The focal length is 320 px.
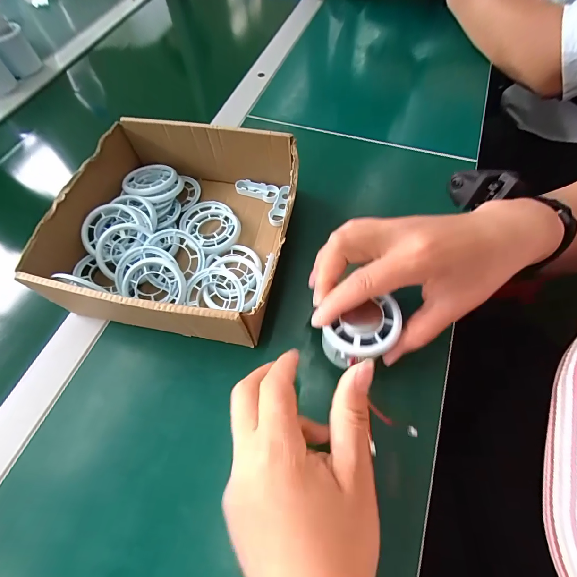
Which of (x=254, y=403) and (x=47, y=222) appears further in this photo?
(x=47, y=222)

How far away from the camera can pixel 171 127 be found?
0.323 meters

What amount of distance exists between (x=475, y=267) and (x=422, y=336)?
0.190 feet

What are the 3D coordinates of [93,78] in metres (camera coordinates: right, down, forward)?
(-0.481, -0.518, 0.799)

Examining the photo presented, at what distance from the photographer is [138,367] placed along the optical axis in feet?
0.912

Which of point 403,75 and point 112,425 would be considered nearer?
point 112,425

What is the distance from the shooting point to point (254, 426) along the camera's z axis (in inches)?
7.15

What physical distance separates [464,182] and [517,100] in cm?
55.4

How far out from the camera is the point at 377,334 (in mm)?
230

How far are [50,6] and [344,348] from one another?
896 mm

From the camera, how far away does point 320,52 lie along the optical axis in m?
0.588

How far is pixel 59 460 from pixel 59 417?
0.034 m

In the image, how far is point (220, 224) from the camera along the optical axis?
0.349m

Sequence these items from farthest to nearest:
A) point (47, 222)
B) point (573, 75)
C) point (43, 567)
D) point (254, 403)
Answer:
1. point (573, 75)
2. point (47, 222)
3. point (43, 567)
4. point (254, 403)

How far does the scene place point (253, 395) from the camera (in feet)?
0.648

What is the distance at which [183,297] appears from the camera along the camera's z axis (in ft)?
0.969

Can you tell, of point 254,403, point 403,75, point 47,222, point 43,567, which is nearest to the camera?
point 254,403

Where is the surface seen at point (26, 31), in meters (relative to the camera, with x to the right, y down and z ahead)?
(-0.557, -0.547, 0.688)

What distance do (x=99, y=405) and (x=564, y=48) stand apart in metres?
0.634

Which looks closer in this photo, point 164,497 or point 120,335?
point 164,497

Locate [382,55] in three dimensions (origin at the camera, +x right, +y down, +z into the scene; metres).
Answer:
(0.172, -0.427, 0.591)

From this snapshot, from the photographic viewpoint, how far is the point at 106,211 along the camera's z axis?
312mm

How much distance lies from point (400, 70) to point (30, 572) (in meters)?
0.840
